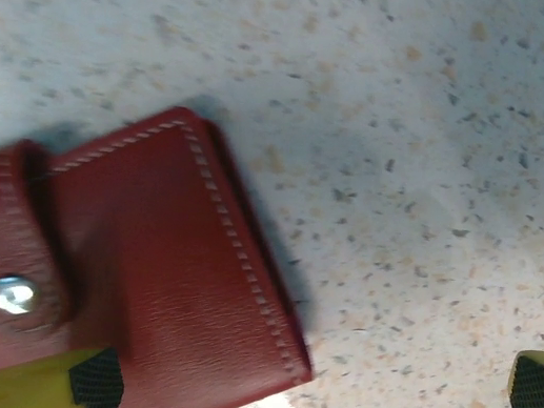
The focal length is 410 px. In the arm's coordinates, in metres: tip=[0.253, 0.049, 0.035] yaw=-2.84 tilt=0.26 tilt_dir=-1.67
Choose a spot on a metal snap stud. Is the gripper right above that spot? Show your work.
Metal snap stud: at (13, 296)
Going straight down, the gripper lands at: (307, 342)
Error right in the image ≈ -0.068 m
Error up in the image ≈ 0.016 m
Image right, in the arm's axes = (cos(yaw), sin(yaw)) = (cos(-2.84), sin(-2.84)) = (-0.955, -0.297)
Image up, in the arm's axes = (-sin(yaw), cos(yaw)) = (0.297, -0.955)
Move = error right · image right + error up · image up = -0.068 · (-0.955, -0.297) + 0.016 · (0.297, -0.955) = (0.070, 0.005) m
New position = tip + move = (0.253, 0.049) + (0.070, 0.005) = (0.323, 0.054) m
Length of the move = √(0.070² + 0.005²) = 0.070 m
Lined up (within 0.02 m)? 0.070 ≥ 0.02, so no
